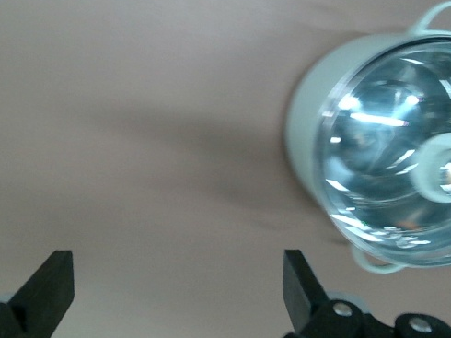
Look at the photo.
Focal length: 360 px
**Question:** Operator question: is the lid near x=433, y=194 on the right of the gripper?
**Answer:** yes

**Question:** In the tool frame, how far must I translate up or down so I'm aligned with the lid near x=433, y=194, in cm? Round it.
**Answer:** 2 centimeters down

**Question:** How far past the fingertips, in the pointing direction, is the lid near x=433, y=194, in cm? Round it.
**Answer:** 18 centimeters

